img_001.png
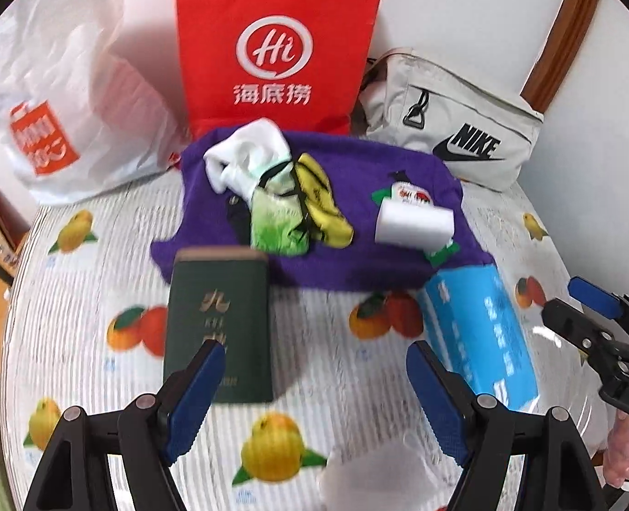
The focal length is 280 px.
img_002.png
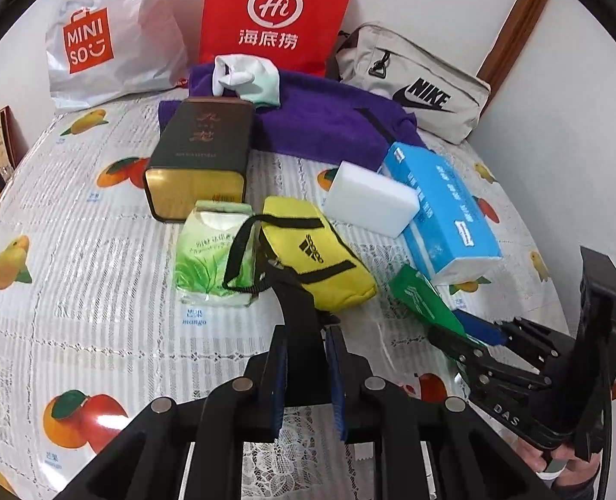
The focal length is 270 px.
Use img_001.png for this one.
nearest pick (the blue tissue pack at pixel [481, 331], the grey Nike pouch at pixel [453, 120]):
the blue tissue pack
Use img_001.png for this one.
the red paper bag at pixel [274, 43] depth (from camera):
25cm
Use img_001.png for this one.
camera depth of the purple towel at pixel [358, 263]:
26cm
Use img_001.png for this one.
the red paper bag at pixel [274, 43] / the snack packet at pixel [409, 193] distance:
26cm
